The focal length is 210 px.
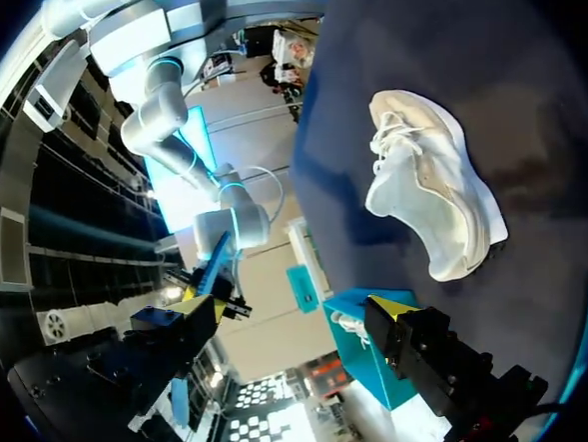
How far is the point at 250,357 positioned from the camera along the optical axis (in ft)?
7.15

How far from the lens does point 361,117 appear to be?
39.5 centimetres

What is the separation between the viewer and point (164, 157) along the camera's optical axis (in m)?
0.48

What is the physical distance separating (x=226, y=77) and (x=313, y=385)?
18.022 feet

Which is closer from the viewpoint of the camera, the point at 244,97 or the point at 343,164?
the point at 343,164

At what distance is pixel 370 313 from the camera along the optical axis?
0.315ft

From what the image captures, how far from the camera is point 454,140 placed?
0.626 feet

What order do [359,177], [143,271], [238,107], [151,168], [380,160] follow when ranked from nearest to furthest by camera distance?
[380,160] < [359,177] < [151,168] < [238,107] < [143,271]

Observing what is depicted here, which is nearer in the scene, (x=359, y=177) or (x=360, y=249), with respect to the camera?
(x=359, y=177)

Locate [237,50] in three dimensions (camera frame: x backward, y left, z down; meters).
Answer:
(-1.976, 0.721, -2.176)

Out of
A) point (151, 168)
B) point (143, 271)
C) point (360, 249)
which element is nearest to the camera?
point (360, 249)

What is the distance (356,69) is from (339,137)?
20.0 cm

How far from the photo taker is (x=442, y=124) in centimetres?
19.5

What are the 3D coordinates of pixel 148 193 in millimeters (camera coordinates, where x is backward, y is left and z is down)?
(-5720, 4797, -896)

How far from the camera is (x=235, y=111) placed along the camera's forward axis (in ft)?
7.85

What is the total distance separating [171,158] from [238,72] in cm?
275.9

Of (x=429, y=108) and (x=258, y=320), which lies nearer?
(x=429, y=108)

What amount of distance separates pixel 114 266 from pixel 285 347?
13.981 feet

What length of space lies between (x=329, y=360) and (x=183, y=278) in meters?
4.12

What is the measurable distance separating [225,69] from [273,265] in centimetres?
269.4

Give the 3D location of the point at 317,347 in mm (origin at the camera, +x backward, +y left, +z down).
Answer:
(-2356, -311, 1622)

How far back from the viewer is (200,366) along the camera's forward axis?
5006 millimetres

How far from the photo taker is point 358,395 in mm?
3774
